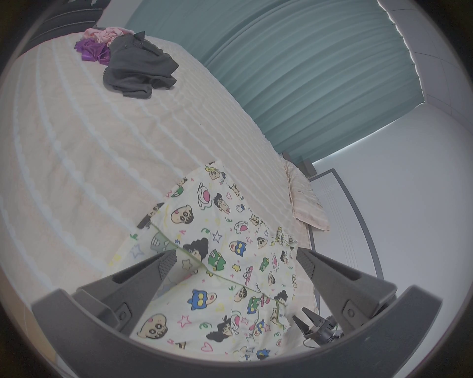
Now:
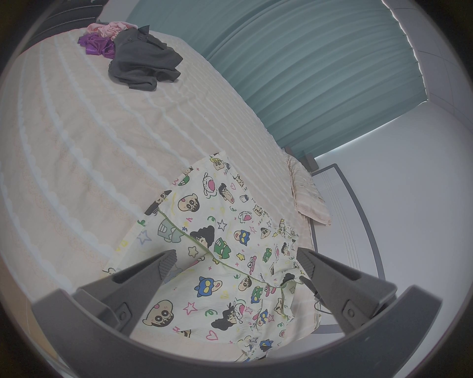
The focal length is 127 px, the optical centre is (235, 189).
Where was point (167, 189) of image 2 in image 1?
[160, 202]
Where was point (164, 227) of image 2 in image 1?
[157, 240]
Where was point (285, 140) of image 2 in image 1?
[282, 146]
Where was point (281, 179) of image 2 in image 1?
[279, 186]
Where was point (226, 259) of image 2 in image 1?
[220, 271]
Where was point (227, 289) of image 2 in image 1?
[222, 302]
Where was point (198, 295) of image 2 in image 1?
[192, 308]
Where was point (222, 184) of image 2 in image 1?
[218, 195]
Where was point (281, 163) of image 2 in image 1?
[279, 169]
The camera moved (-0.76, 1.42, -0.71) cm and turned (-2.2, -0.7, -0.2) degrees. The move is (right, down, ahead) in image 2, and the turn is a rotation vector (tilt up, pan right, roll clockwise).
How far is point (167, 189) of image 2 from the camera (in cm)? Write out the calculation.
Match in image 1: (160, 202)
Lens distortion: too large to triangulate
Depth ≈ 22.6 cm
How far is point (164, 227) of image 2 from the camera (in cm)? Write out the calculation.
Match in image 1: (157, 240)
Lens distortion: too large to triangulate
Depth ≈ 19.8 cm
